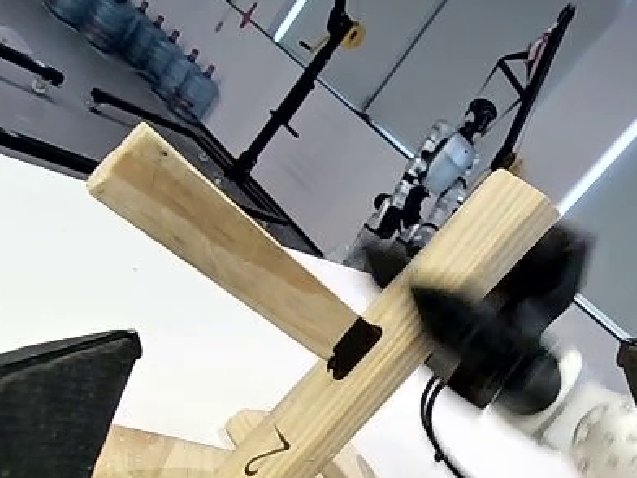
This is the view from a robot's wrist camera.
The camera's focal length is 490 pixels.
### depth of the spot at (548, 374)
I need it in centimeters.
26.0 cm

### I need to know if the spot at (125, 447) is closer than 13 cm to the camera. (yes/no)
no

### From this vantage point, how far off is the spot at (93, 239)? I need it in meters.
0.422 m

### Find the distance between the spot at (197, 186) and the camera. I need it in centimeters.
18.2 cm

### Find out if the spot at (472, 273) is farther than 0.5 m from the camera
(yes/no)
no

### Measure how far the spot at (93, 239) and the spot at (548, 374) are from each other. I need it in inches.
13.9 in

